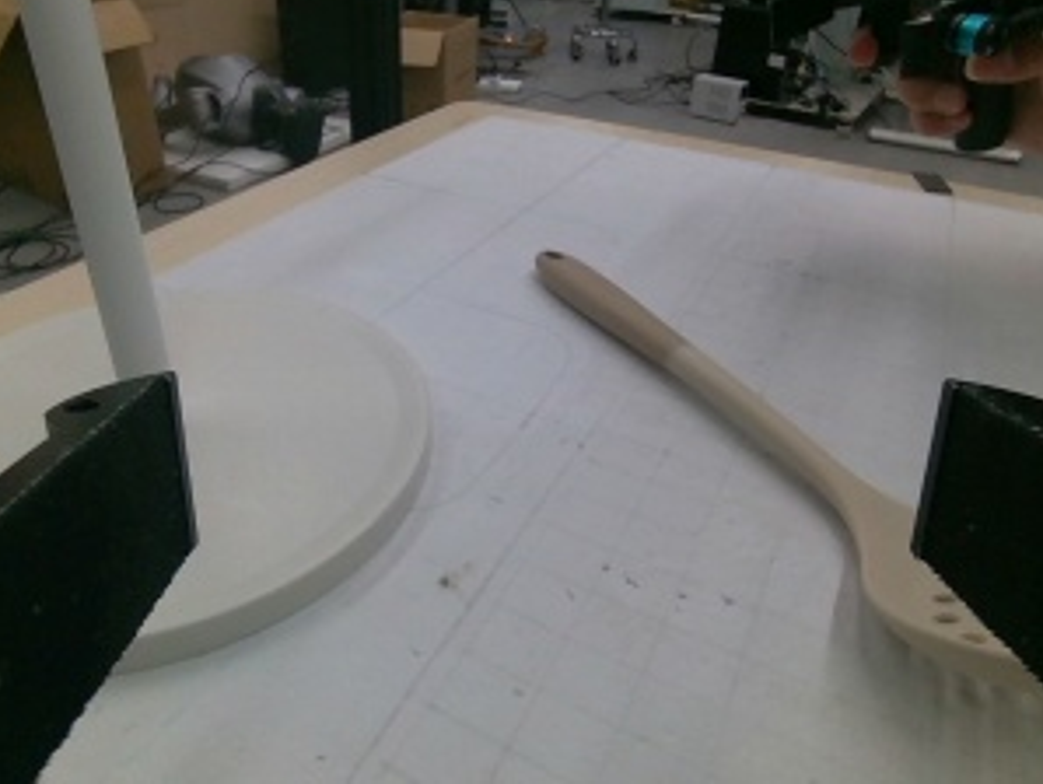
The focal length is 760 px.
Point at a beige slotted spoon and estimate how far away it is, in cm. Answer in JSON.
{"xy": [925, 617], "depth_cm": 21.6}
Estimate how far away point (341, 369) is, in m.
0.325
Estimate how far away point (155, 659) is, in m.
0.211
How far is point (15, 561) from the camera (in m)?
0.061
